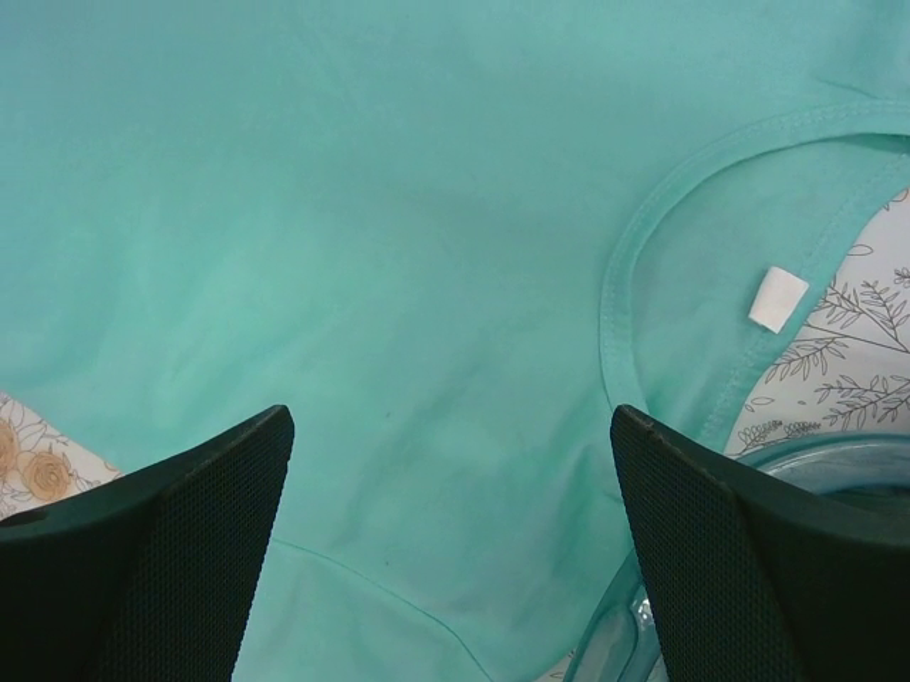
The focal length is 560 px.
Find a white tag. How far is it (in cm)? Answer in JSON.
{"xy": [782, 290], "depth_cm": 24.2}
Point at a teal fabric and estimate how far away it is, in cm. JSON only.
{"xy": [356, 212], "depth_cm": 27.2}
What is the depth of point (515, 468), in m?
0.260
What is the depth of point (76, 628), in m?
0.066
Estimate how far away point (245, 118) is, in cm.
28.2
